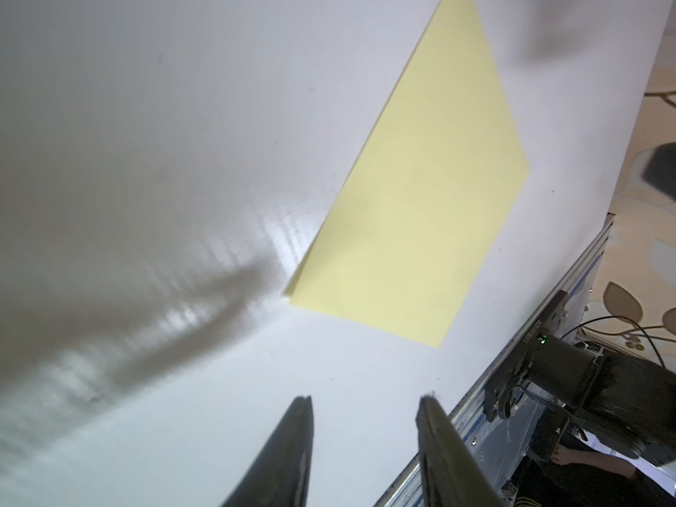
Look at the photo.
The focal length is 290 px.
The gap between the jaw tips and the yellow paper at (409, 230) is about 8.2cm.
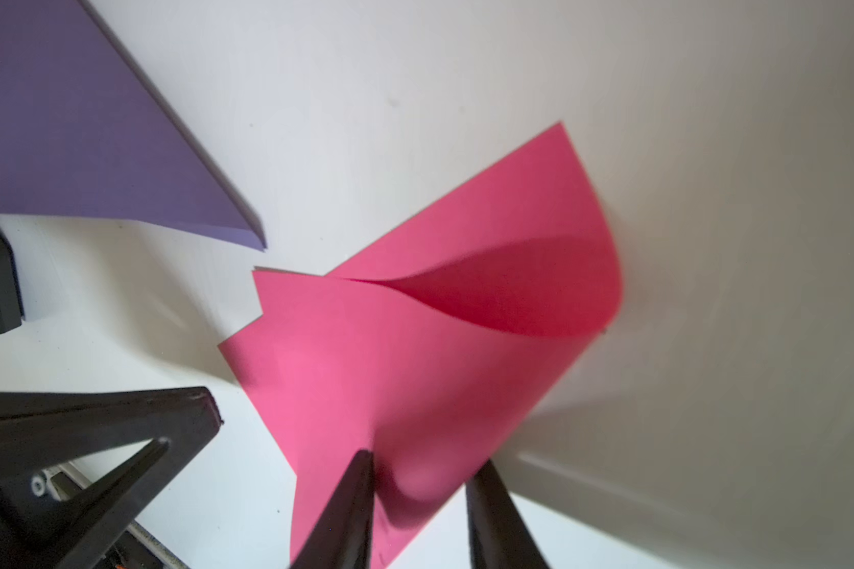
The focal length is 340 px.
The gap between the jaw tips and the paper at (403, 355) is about 3.4cm.
